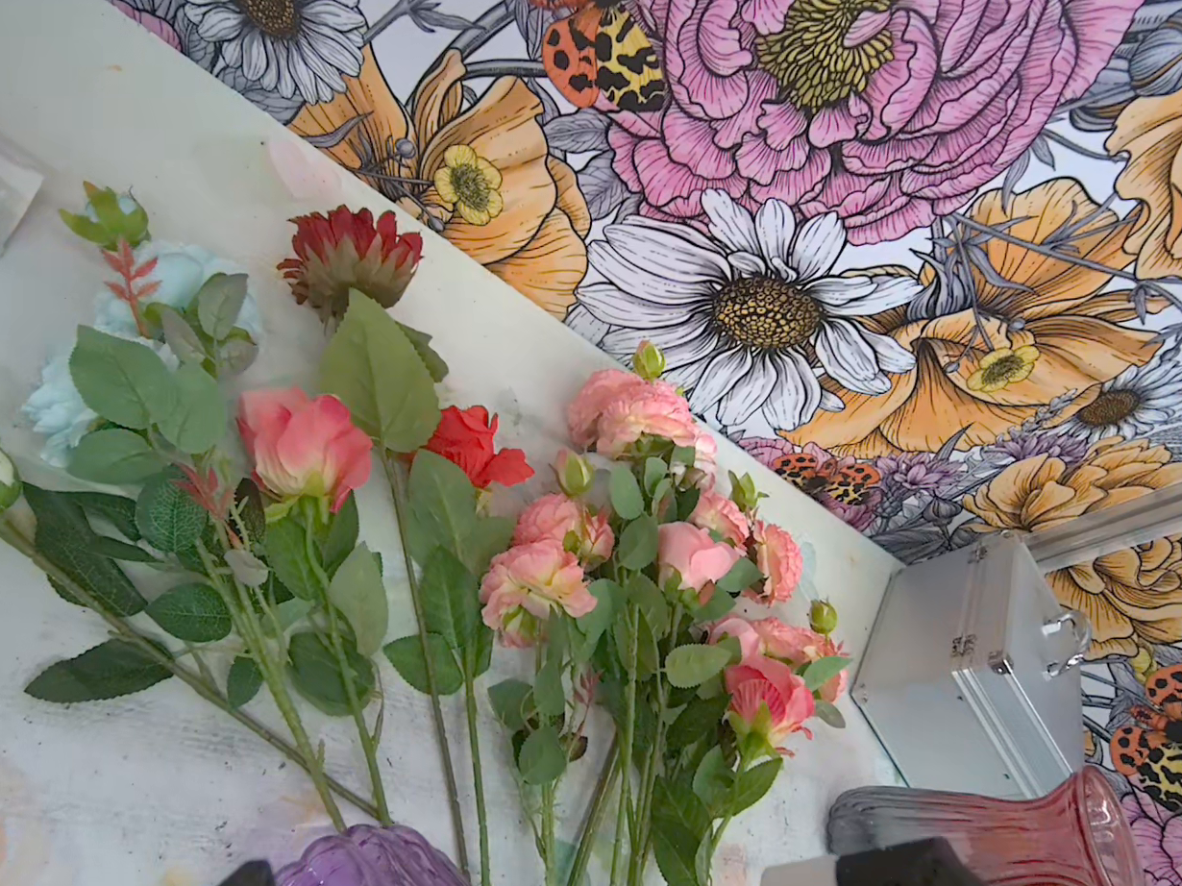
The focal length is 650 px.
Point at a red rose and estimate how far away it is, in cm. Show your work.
Position in the image: (462, 441)
Endpoints: (441, 418), (525, 481)
Size in pixels = √((525 − 441)² + (481 − 418)²) = 105 px
True size ≈ 6.6 cm
Distance = focal length × true size / size in pixels = 650 × 6.6 / 105 = 40.9 cm
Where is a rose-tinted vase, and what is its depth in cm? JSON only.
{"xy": [1058, 842], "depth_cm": 46.7}
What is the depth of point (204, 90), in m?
0.44
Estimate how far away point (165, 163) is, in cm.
40.6
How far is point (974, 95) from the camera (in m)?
0.45
